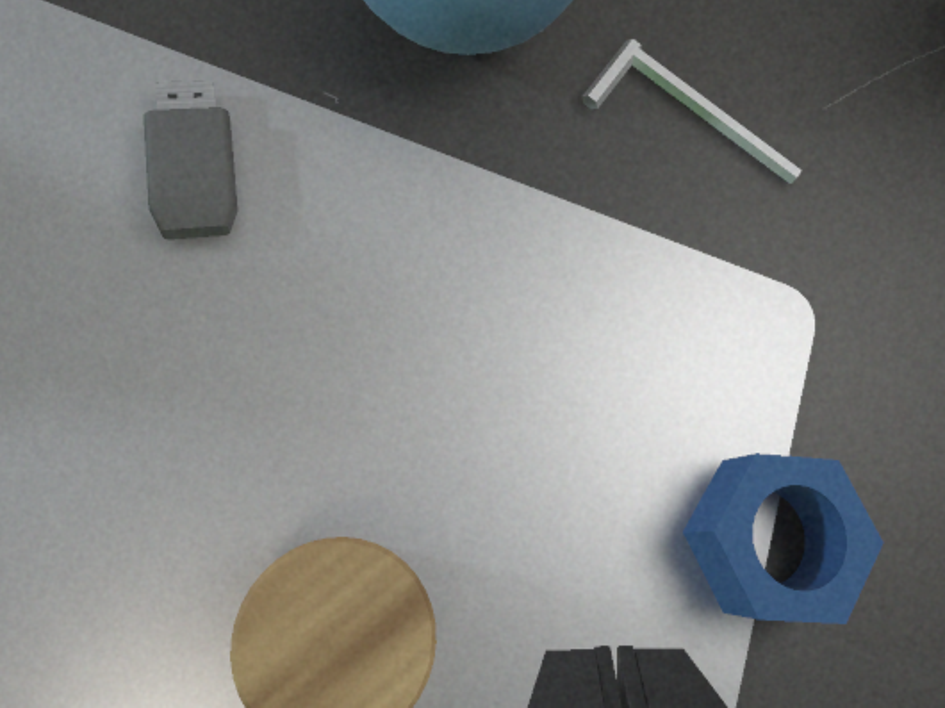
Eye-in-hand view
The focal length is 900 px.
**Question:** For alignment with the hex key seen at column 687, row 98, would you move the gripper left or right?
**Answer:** right

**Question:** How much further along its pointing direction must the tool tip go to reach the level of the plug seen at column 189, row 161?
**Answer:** 13 cm

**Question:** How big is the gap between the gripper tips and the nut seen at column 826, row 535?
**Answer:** 14 cm

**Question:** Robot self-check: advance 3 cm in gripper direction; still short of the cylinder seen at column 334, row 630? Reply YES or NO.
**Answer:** YES

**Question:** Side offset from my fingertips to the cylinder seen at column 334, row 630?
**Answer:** left: 5 cm

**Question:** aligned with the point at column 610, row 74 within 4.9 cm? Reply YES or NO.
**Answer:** NO

